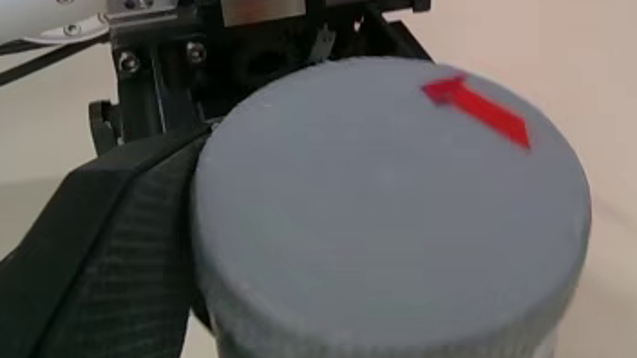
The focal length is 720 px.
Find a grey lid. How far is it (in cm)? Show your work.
Position in the image: (389, 248)
Endpoints: (194, 226), (589, 226)
Apparent span = 589 − 194 = 395 px
Real span ≈ 4.6 cm
Depth = focal length × real span ÷ apparent span = 720 × 4.6 ÷ 395 = 8.4 cm
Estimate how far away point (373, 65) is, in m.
0.105
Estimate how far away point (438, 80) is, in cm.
10.3
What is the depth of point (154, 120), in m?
0.163
